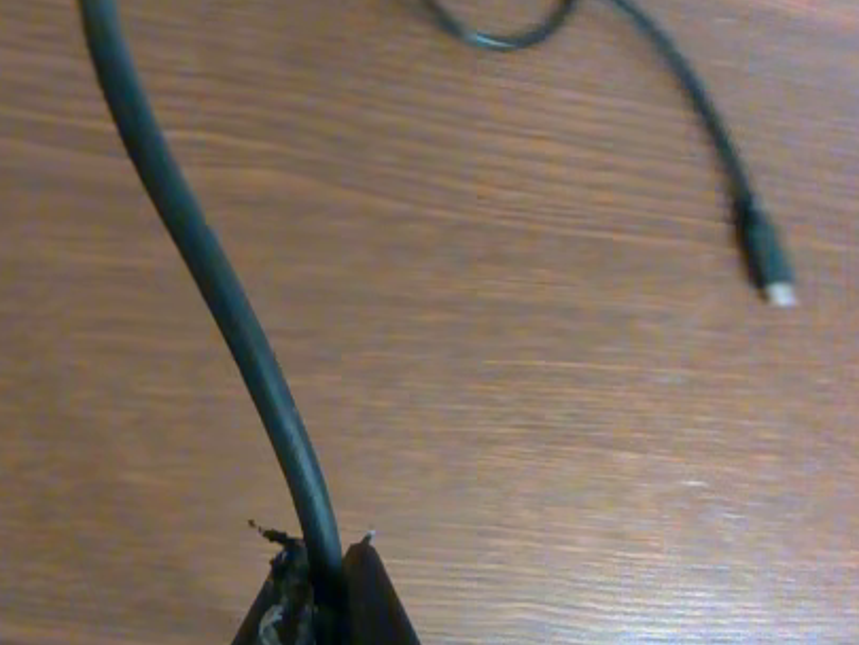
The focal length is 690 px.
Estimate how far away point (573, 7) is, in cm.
24.4
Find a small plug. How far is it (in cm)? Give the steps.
Pixel: (758, 236)
Opposite edges: (745, 198), (782, 306)
Span in the image = √((782 - 745)² + (306 - 198)²) = 114 px
Actual span ≈ 4.1 cm
Depth = focal length · actual span / span in the image = 690 · 4.1 / 114 = 24.8 cm
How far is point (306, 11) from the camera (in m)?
0.22
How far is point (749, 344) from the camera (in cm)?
23.7
